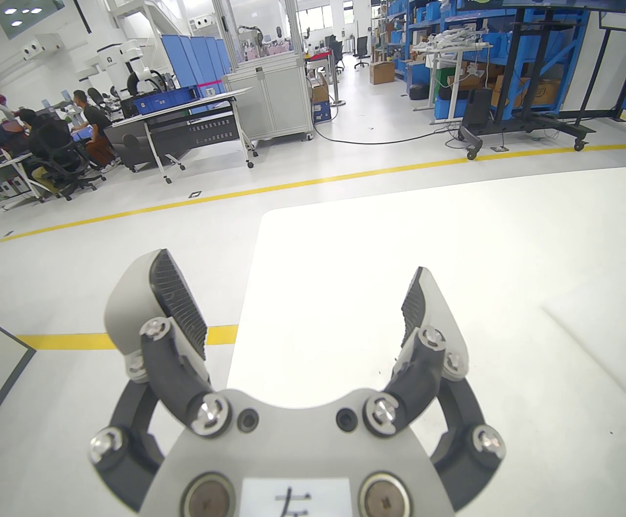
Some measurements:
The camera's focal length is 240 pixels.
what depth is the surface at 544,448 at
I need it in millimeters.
189 mm
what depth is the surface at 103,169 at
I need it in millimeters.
3890 mm
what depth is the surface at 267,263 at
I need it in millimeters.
419 mm
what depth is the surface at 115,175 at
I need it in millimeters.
3507 mm
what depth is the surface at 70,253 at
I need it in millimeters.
2045 mm
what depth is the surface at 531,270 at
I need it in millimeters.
317 mm
